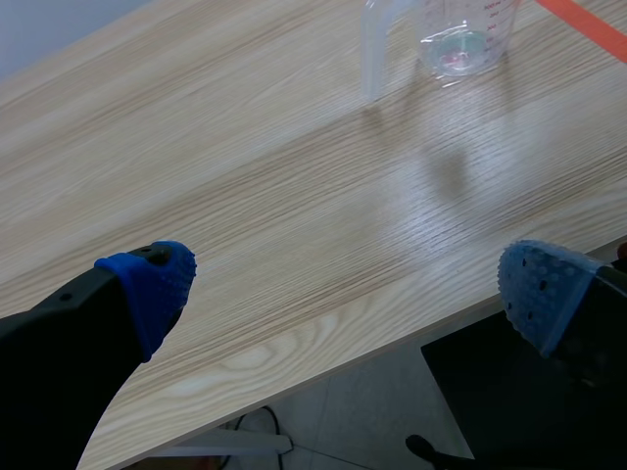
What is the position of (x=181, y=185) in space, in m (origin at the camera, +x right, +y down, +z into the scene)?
(-0.128, -0.054, 0.365)

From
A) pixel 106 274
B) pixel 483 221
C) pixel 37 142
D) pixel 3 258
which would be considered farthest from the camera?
pixel 37 142

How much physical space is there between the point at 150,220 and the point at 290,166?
14.0 cm

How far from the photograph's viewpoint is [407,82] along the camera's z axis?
34.4 centimetres

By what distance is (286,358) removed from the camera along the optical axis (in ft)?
0.850

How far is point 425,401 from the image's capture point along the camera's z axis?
88.4 cm

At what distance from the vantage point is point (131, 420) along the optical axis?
10.58 inches

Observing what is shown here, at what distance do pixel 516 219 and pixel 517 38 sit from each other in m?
0.182

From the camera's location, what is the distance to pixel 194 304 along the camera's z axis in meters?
0.299

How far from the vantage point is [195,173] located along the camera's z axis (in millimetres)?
367

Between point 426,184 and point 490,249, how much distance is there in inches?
2.69

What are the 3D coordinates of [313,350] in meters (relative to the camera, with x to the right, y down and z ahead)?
(-0.002, 0.072, 0.257)

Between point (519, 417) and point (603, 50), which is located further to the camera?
point (519, 417)

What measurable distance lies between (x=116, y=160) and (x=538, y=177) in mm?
401

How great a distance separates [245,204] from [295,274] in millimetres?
85

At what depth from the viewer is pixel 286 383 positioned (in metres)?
0.251

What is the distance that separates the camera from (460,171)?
0.287 m

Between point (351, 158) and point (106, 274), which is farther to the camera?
point (351, 158)

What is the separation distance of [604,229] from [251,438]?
2.260 feet

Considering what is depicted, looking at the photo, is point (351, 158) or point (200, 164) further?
point (200, 164)

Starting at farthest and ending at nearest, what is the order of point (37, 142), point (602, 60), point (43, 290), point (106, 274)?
point (37, 142) → point (43, 290) → point (602, 60) → point (106, 274)

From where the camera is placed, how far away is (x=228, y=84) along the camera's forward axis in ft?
1.369

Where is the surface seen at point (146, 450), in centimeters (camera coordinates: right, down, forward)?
(-11.4, 14.0, 25.6)
